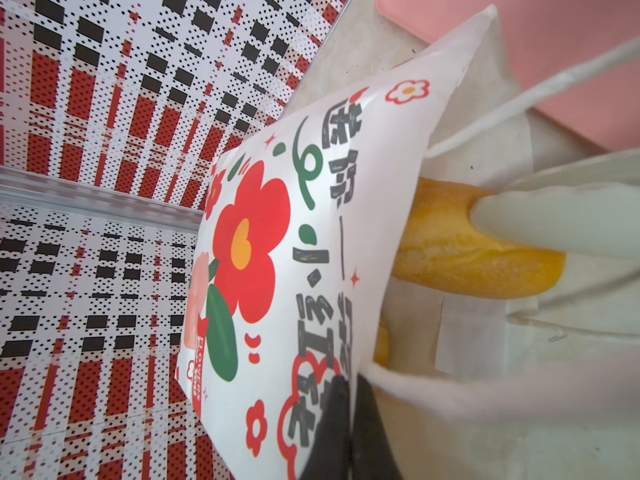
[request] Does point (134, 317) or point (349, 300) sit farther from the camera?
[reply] point (134, 317)
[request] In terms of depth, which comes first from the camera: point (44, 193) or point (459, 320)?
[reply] point (459, 320)
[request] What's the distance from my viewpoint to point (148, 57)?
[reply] 0.397 m
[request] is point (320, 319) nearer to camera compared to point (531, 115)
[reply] yes
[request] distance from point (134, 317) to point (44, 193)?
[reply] 0.229 m
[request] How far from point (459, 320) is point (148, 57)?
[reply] 0.488 m
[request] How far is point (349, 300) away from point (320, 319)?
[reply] 0.030 m
